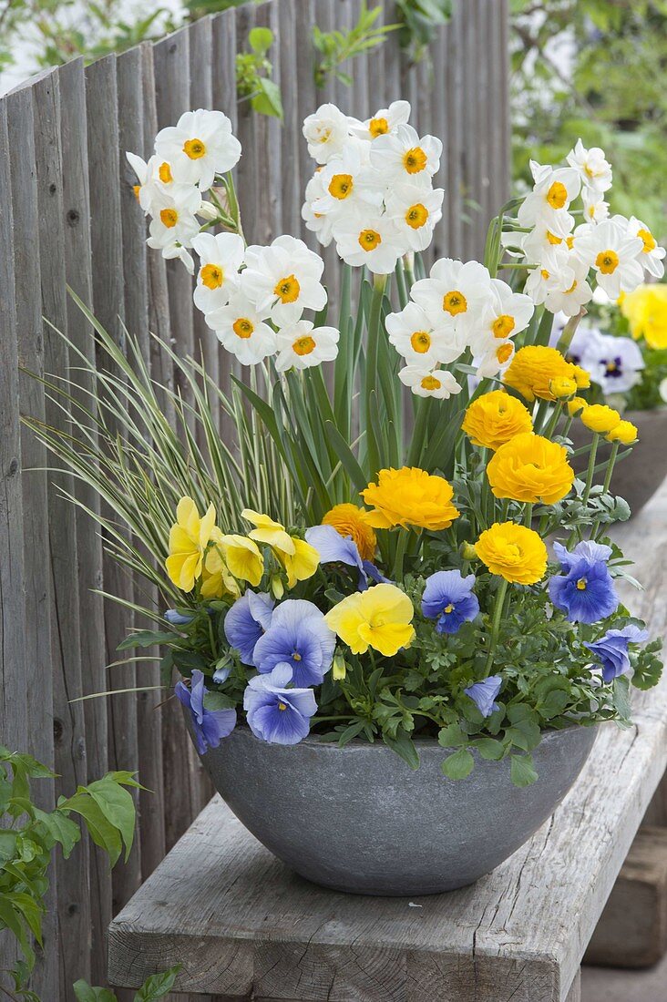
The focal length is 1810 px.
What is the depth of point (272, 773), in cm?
159.0
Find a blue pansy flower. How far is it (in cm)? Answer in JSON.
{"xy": [297, 642], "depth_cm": 155.1}
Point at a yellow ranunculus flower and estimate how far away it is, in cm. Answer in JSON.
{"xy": [410, 500], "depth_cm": 153.7}
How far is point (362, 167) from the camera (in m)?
1.587
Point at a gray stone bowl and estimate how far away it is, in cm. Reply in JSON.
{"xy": [388, 810], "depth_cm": 157.5}
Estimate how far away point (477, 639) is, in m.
1.577
